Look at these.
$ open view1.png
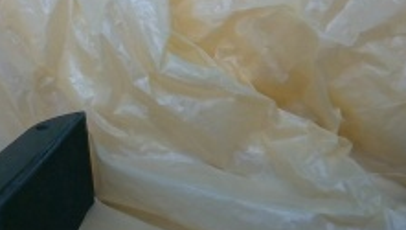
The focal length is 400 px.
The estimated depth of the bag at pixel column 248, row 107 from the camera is 3.7 inches.
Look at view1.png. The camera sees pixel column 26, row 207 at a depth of 2.6 inches.
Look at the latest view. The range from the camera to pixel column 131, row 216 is 3.5 inches.
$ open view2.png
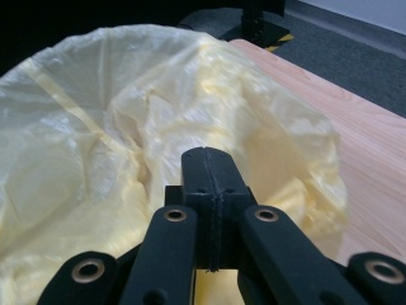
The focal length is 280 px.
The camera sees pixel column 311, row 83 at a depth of 20.4 inches.
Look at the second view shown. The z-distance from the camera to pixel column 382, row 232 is 13.8 inches.
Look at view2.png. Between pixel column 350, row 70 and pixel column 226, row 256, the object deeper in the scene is pixel column 350, row 70.
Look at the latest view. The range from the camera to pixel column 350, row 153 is 16.6 inches.
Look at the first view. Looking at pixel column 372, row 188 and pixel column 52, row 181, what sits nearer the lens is pixel column 52, row 181.
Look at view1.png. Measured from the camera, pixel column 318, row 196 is 3.7 inches away.
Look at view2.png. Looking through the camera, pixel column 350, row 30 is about 59.9 inches away.
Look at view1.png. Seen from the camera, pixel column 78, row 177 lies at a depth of 3.3 inches.
